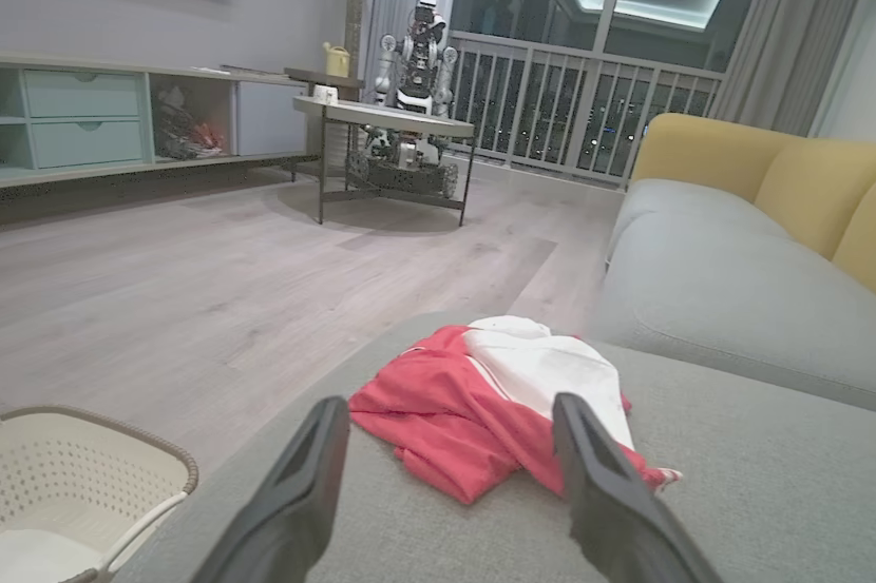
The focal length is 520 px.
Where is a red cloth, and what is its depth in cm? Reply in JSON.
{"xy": [462, 431], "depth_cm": 33.0}
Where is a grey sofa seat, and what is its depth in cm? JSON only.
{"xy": [725, 299], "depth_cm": 81.1}
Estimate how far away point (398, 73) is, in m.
2.782
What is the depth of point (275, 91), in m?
2.421
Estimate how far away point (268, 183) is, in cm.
268.6
